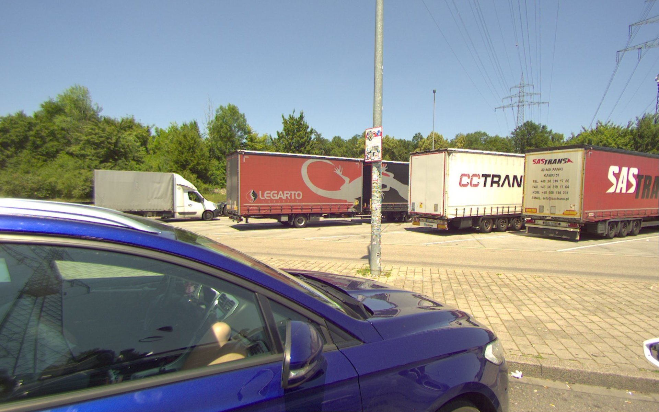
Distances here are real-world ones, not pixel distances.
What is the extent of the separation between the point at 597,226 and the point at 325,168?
1353cm

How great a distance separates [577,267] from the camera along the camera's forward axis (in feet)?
26.5

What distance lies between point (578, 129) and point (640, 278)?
4040 cm

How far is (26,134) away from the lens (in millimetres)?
38763

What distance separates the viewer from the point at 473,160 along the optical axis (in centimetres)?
1670

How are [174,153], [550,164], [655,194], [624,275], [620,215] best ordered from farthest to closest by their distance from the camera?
[174,153]
[655,194]
[620,215]
[550,164]
[624,275]

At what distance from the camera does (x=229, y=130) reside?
132 feet

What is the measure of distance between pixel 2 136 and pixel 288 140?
31.1 metres

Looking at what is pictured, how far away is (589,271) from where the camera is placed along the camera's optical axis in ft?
25.5

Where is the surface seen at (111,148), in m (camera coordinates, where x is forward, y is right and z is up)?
(36.60, -23.95, 6.26)

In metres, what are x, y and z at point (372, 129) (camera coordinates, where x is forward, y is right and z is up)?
(6.53, 0.78, 1.47)

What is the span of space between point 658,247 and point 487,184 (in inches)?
269

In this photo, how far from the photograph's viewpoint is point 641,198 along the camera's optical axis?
57.4 ft

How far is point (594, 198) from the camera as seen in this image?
49.2 ft

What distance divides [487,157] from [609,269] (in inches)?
406

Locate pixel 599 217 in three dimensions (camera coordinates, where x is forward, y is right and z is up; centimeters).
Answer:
(1555, 1233, -38)

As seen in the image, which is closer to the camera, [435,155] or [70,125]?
[435,155]

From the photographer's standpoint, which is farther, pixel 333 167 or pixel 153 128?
pixel 153 128

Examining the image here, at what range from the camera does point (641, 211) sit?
17.5 metres

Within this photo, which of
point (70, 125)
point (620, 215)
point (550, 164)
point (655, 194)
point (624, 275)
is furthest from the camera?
point (70, 125)

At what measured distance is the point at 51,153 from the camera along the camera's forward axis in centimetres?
3975

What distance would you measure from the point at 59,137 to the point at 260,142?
84.8 ft

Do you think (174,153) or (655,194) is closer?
(655,194)
